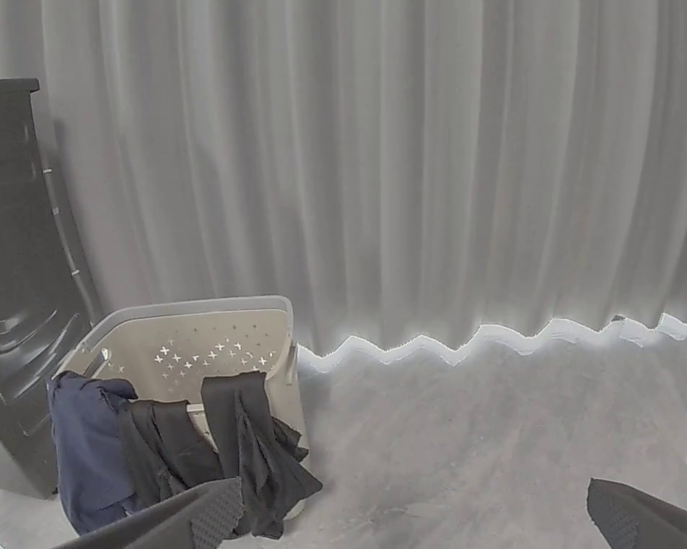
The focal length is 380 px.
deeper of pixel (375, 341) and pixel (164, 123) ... Pixel (375, 341)
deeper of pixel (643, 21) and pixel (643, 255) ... Pixel (643, 255)
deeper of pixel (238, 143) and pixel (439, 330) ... Pixel (439, 330)
